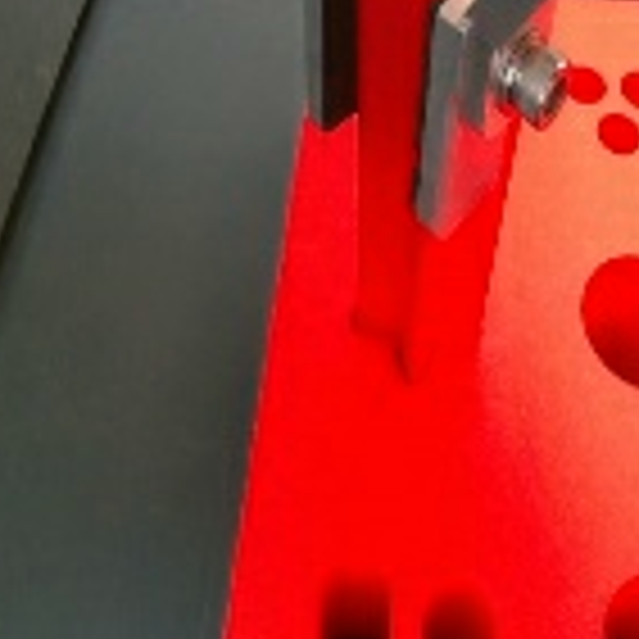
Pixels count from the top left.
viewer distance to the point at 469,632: 18.8 centimetres
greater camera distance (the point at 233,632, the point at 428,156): the point at 233,632
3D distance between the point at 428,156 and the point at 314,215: 9.3 centimetres
